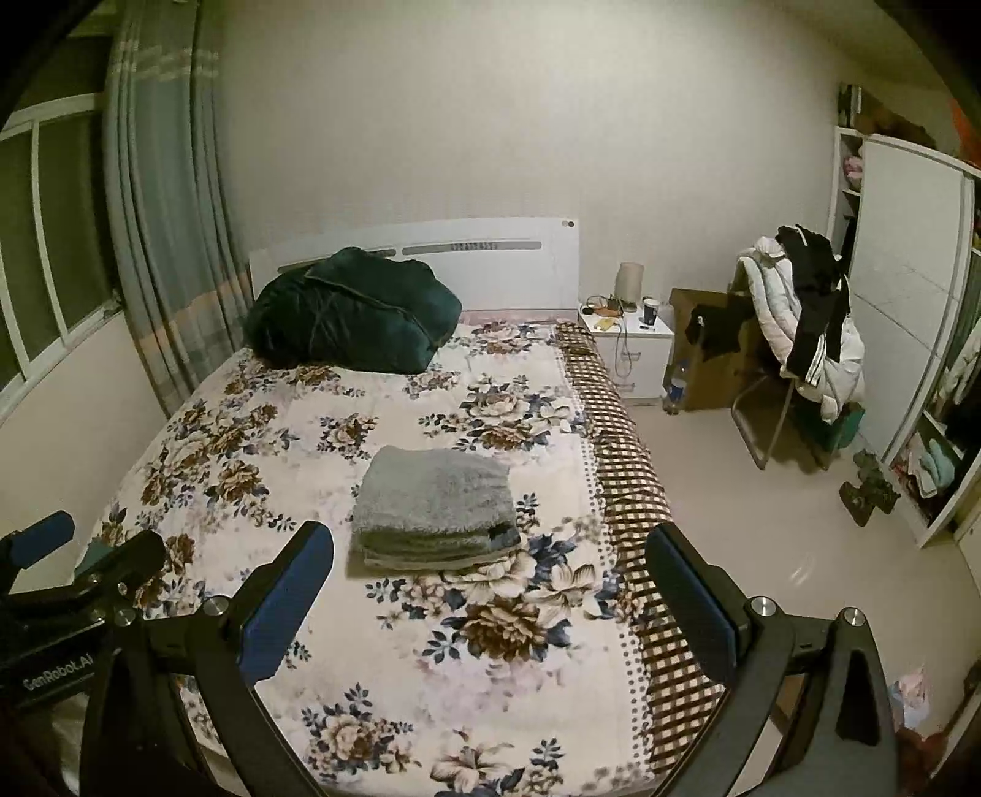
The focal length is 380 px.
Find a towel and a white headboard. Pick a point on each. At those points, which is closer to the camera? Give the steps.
Towel: pixel (427, 510), depth ≈ 66.3 cm
White headboard: pixel (498, 264), depth ≈ 177.2 cm
Compare the depths: 66.3 < 177.2
Answer: towel
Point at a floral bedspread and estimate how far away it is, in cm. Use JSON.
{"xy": [485, 682], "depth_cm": 53.2}
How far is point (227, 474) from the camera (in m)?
0.914
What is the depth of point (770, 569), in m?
1.115
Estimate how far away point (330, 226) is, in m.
1.661
